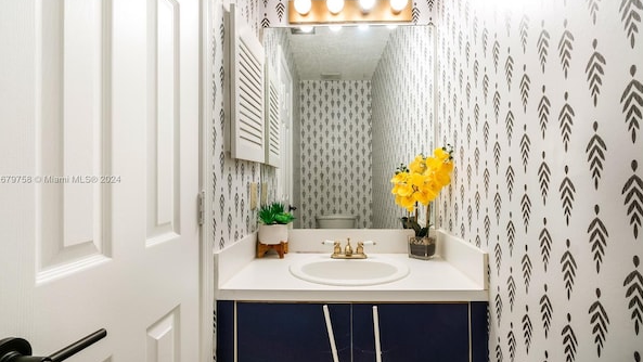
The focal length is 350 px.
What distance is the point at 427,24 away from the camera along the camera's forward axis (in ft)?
5.96

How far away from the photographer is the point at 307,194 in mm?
1870

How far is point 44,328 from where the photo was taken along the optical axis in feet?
1.76

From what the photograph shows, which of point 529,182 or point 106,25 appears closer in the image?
point 106,25

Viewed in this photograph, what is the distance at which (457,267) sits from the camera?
146 centimetres

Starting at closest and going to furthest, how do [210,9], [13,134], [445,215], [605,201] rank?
[13,134] < [605,201] < [210,9] < [445,215]

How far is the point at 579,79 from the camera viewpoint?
692mm

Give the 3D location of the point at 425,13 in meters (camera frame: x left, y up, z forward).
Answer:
(-0.55, 0.88, 1.82)

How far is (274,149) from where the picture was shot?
1806 mm

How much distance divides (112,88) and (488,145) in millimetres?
1070

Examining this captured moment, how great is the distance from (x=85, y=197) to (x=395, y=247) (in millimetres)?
1470

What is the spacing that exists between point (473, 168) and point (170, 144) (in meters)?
1.04

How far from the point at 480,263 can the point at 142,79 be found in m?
1.16

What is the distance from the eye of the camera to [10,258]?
49 cm

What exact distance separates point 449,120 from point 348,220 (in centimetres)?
71

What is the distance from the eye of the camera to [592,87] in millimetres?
655

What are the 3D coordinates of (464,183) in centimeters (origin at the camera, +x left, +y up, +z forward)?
(-58, -1, 141)

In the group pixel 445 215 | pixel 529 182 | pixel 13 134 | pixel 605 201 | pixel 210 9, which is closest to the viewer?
pixel 13 134

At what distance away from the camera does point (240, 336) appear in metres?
1.20

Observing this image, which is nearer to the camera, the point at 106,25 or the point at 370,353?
the point at 106,25

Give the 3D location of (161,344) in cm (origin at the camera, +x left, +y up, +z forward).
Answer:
(39, -40, 86)

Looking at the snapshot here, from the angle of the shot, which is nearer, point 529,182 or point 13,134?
point 13,134

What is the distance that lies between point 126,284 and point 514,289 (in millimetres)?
987
